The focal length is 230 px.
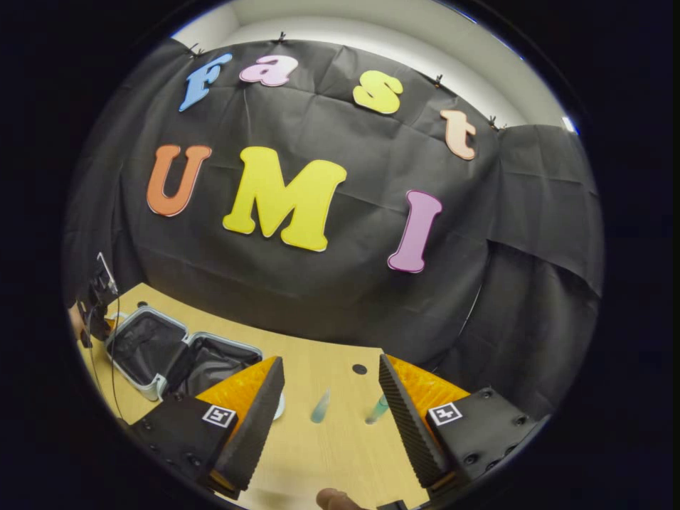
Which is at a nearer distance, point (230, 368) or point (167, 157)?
point (230, 368)

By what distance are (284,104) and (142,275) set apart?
0.958m

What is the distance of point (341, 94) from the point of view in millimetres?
643

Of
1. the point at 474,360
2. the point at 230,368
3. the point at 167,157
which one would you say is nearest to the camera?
the point at 230,368

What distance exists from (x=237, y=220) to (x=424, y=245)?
61.7 cm

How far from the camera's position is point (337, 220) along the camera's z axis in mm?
675

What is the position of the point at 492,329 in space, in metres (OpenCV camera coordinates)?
(0.630, 0.343, 0.716)

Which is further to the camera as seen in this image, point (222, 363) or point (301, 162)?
point (301, 162)

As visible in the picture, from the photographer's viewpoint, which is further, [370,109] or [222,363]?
[370,109]

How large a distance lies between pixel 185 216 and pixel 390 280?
77.6cm

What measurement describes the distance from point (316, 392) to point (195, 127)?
44.09 inches

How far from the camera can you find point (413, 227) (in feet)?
2.276

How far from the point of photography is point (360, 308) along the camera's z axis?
2.445 feet

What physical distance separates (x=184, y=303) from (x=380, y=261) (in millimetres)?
750

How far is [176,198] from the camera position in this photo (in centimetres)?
64.4

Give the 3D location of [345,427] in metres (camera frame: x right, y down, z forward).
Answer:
(0.017, 0.459, 0.378)

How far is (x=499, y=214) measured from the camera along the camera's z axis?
81.8 centimetres

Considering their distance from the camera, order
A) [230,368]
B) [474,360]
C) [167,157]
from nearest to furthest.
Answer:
[230,368], [167,157], [474,360]

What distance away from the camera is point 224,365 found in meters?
0.471

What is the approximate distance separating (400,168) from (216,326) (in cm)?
87.5

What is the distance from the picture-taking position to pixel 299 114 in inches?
24.95

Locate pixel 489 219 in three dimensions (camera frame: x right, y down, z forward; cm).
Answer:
(67.0, -18.3, 83.6)

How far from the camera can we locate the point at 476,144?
77.7 cm
